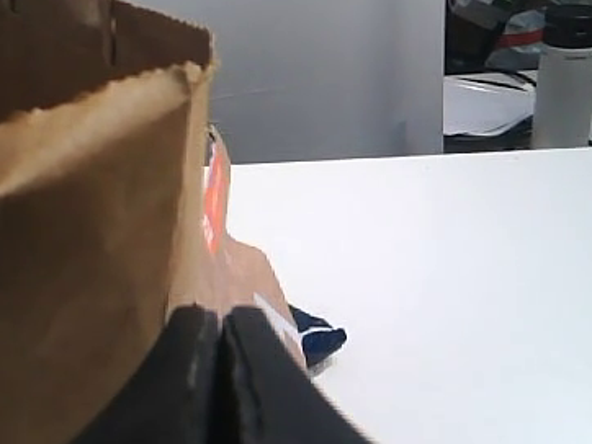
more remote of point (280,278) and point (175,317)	Point (280,278).
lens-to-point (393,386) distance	18.1 inches.
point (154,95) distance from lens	5.0 inches.
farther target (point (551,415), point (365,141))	Point (365,141).
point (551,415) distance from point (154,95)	14.6 inches.
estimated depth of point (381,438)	16.7 inches.
